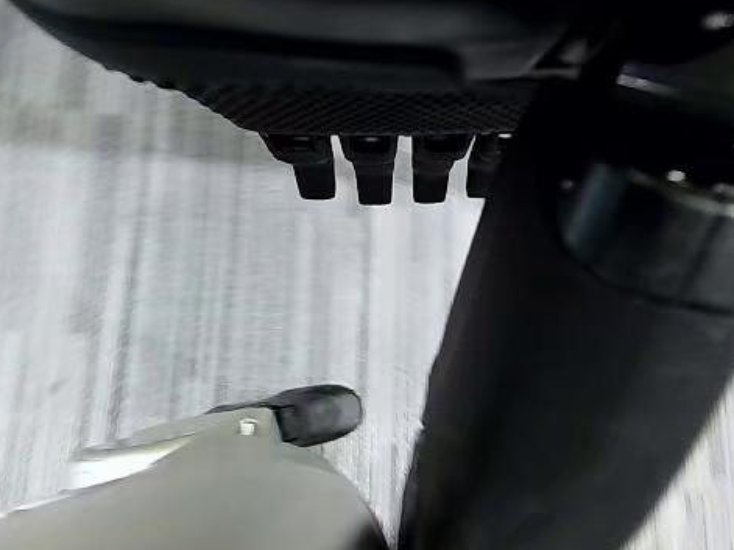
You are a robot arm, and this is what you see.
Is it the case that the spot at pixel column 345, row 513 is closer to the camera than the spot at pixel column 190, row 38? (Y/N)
N
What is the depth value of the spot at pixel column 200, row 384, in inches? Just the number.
23.9
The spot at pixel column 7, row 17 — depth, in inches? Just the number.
25.2
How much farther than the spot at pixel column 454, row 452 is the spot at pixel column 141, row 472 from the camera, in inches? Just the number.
1.1
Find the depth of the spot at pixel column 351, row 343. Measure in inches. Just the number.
25.0
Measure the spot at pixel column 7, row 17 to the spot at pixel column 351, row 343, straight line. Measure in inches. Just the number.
24.3
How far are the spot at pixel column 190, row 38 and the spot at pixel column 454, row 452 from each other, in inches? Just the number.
2.5
